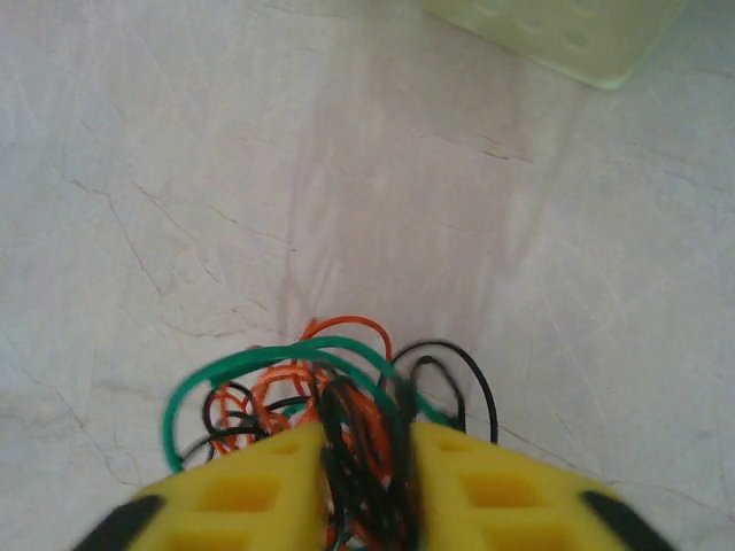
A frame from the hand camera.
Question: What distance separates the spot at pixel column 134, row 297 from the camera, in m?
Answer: around 0.192m

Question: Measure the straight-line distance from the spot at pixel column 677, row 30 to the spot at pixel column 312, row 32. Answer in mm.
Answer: around 126mm

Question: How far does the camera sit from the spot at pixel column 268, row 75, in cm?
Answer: around 18.5cm

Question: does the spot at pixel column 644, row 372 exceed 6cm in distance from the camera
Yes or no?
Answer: yes

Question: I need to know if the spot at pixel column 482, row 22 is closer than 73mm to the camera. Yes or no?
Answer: no

